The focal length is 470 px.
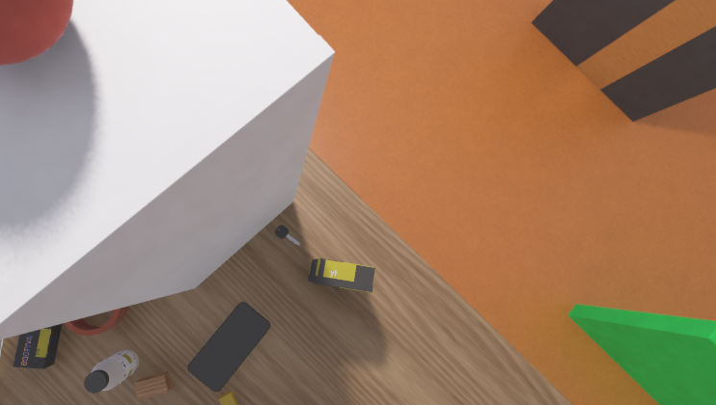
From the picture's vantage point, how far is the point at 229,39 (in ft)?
0.868

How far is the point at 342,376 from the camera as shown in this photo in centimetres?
87.2

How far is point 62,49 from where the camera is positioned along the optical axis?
248 mm

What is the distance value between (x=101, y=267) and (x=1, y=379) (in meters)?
0.715

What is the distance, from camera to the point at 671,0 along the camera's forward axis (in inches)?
58.40

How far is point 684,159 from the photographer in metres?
1.988

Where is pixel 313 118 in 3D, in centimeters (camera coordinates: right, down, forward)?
(-3.8, -7.0, 38.5)

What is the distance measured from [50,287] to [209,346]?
0.639 m

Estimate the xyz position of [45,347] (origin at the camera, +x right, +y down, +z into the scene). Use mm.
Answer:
(-513, 239, 758)

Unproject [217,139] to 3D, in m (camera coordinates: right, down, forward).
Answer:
(-0.078, -0.035, 0.255)

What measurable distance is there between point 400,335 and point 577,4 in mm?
1476

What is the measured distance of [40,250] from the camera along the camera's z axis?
0.233 meters

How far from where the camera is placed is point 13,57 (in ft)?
0.703

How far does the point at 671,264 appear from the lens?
1.908m

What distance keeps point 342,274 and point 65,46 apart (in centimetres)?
52.8

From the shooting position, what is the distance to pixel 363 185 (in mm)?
1731
